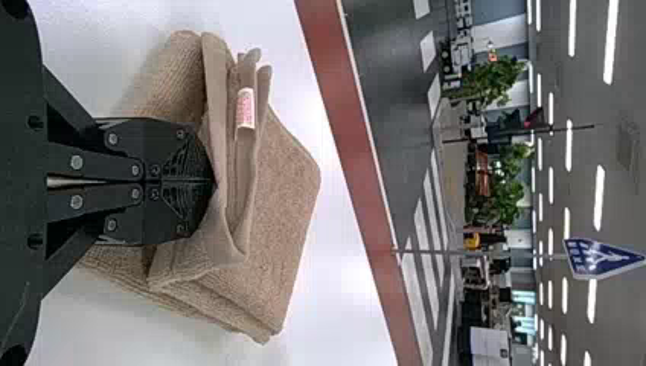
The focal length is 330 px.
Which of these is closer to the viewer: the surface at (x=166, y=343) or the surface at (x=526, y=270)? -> The surface at (x=166, y=343).
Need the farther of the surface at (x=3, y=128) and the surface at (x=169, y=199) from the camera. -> The surface at (x=169, y=199).
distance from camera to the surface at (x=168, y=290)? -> 22.1 cm.
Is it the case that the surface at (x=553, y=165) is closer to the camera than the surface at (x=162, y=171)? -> No.
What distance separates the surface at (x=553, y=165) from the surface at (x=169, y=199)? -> 901.6 cm.
